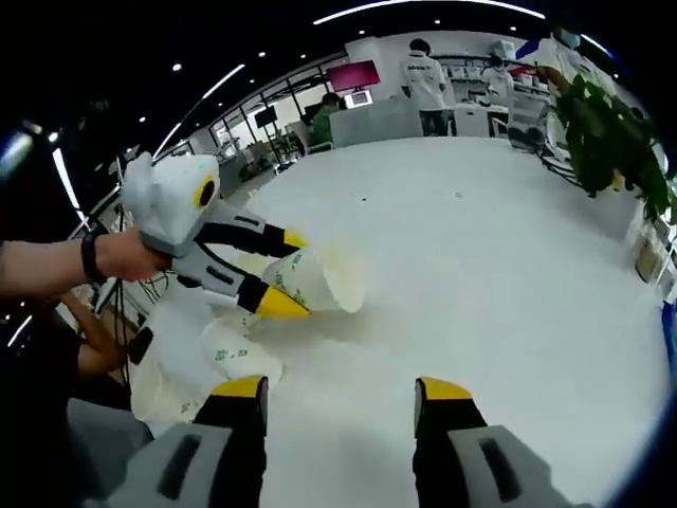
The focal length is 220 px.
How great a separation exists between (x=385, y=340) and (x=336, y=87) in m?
2.829

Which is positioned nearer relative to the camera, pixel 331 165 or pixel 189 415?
pixel 189 415

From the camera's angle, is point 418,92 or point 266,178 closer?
point 418,92

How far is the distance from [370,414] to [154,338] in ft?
1.590

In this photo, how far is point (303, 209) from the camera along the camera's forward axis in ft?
1.764

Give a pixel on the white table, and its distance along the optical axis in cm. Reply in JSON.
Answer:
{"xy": [476, 243], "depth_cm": 28.1}

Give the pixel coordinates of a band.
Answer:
(90, 259)

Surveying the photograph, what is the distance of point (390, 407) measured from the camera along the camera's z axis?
173mm

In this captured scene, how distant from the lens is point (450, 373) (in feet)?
0.582

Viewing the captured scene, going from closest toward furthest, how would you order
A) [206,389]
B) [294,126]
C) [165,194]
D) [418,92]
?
1. [165,194]
2. [206,389]
3. [418,92]
4. [294,126]

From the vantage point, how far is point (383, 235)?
1.179ft

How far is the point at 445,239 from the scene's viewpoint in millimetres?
308

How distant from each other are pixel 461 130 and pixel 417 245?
92.10 inches

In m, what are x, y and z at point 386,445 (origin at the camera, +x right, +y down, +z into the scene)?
(0.041, 0.152, 0.147)

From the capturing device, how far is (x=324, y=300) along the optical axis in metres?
0.188

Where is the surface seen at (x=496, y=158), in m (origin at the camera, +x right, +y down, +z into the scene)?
(0.474, -0.341, 0.483)

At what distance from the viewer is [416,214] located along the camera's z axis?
0.376 m

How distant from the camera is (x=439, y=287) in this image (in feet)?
0.828

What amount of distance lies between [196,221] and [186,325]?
31.2cm
